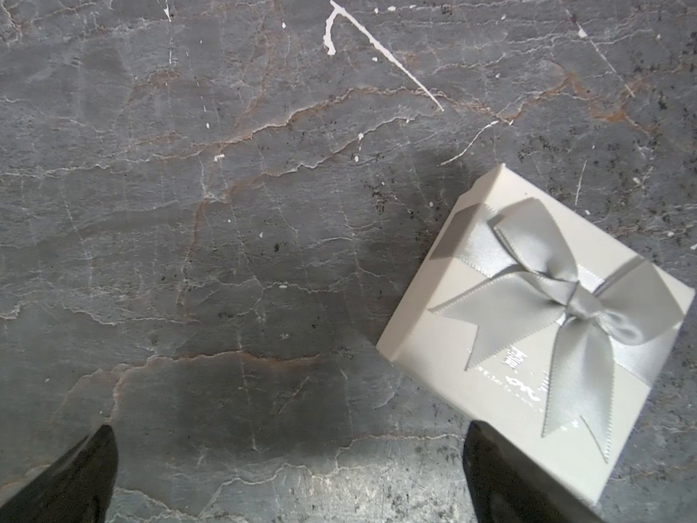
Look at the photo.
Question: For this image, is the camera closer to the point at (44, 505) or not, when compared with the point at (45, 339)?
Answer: Yes

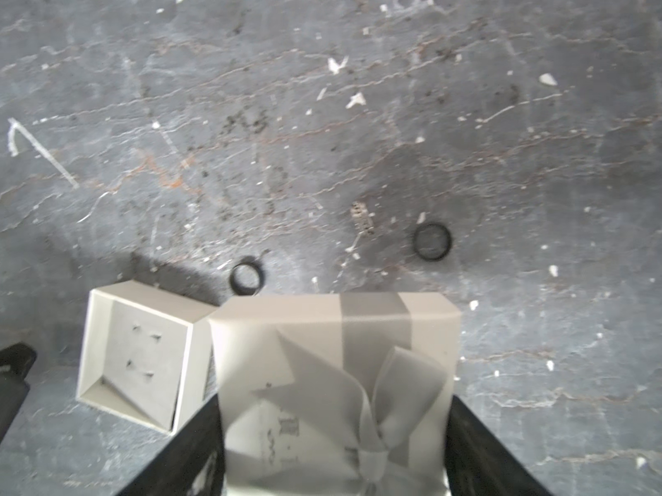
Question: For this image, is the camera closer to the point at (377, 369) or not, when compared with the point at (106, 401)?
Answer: Yes

